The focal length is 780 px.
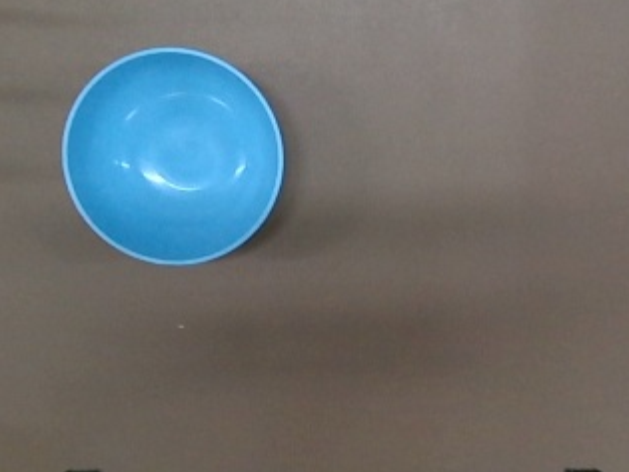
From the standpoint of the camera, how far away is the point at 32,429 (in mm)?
577

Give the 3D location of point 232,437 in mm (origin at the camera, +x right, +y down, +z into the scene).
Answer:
(-58, 144, 574)

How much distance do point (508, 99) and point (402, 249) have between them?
0.418 feet

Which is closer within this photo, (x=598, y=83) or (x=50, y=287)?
(x=598, y=83)

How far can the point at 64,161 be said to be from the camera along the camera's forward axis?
1.604 ft

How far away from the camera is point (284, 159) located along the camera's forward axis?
0.53 meters

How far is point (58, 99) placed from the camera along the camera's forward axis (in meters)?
0.53

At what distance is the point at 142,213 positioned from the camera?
524 mm

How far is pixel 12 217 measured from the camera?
0.55m

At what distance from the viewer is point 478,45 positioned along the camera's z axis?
51.4 cm

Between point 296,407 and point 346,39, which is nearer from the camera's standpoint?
point 346,39

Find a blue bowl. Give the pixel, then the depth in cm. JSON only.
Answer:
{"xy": [174, 159], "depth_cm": 52.7}

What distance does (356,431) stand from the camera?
570mm

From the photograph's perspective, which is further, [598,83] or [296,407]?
[296,407]

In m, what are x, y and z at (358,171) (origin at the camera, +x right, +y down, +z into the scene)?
(0.031, -0.045, 0.533)

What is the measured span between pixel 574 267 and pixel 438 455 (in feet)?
0.56

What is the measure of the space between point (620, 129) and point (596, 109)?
0.02 m

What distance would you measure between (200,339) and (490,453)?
22.7 cm
